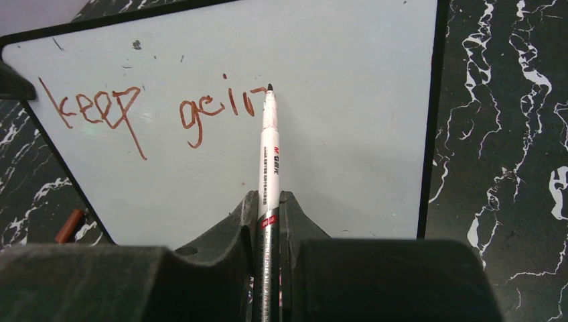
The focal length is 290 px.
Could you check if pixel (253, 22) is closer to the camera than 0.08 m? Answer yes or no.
No.
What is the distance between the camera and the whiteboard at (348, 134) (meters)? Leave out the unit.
0.192
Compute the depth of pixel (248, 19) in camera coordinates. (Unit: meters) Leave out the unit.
0.166
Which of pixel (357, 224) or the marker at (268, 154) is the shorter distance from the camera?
marker at (268, 154)
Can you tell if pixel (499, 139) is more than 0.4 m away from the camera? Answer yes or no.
No.
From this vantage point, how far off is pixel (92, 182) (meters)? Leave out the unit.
0.253
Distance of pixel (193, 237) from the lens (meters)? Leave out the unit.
0.270
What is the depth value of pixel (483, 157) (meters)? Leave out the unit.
0.281
